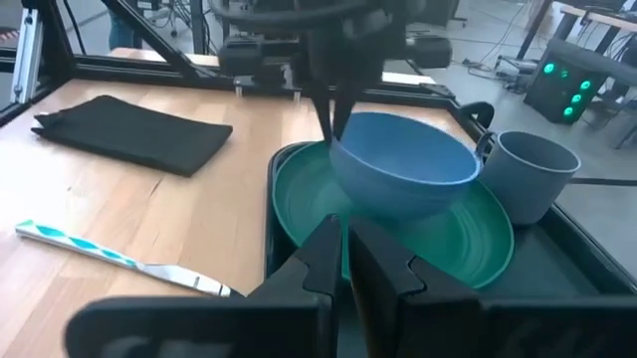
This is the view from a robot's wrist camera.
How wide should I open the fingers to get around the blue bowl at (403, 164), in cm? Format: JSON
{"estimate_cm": 12}
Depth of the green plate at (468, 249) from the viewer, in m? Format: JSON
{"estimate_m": 0.33}
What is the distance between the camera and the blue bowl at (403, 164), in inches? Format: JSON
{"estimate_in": 15}
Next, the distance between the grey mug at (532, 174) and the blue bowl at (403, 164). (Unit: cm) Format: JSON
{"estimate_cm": 13}
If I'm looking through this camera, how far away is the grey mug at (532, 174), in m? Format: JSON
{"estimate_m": 0.34}
